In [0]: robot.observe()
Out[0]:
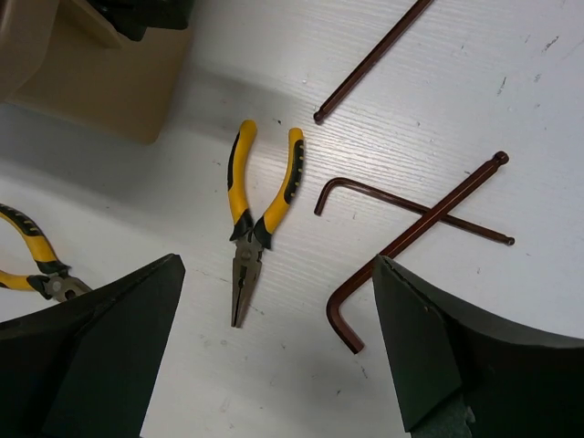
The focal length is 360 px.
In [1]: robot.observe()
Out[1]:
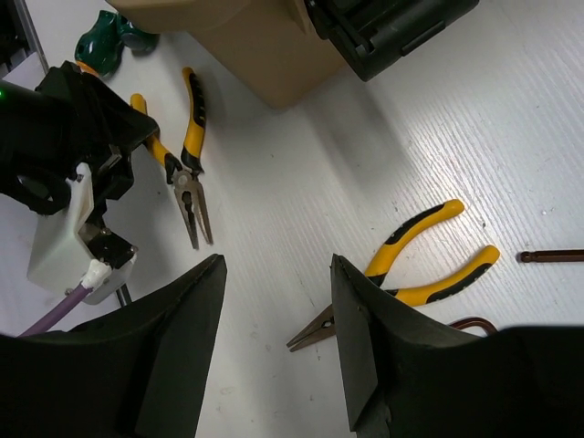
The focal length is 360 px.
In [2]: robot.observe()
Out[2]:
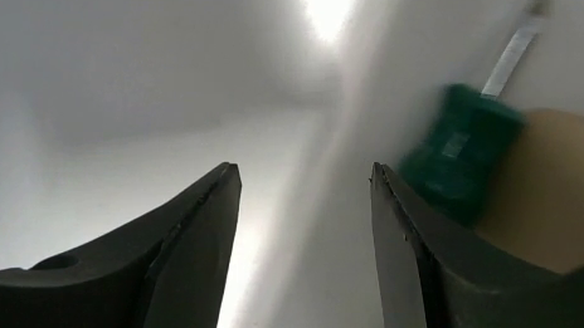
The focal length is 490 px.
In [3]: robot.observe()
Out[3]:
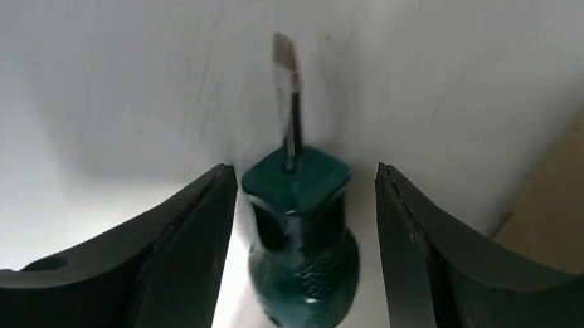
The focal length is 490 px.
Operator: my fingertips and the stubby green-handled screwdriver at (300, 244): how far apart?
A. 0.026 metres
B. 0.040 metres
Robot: A.
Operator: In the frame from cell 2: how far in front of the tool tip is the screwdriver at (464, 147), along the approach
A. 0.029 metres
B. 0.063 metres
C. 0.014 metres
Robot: C.
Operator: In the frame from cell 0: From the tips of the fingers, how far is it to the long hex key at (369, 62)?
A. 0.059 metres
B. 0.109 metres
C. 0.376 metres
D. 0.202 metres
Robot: D.
